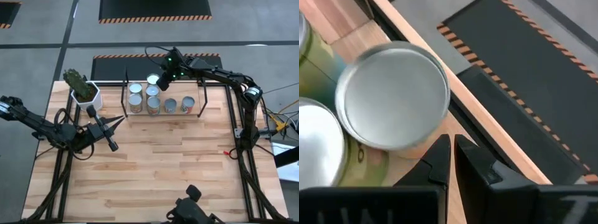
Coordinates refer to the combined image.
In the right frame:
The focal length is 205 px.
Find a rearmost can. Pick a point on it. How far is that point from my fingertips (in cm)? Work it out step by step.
Where the fingertips would meet: pixel (455, 146), depth: about 10.9 cm
Rearmost can: pixel (393, 102), depth: about 11.8 cm
Ahead = object depth - fingertip depth = 11.8 - 10.9 = 0.9 cm
Right of the fingertips: about -3.5 cm
Down from the fingertips: about -2.4 cm
Total distance = sqrt(ahead^2 + right^2 + down^2) = sqrt(0.9^2 + (-3.5)^2 + (-2.4)^2) = 4.3 cm
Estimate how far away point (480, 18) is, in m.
1.181
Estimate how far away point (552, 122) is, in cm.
99.9
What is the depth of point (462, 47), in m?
1.136
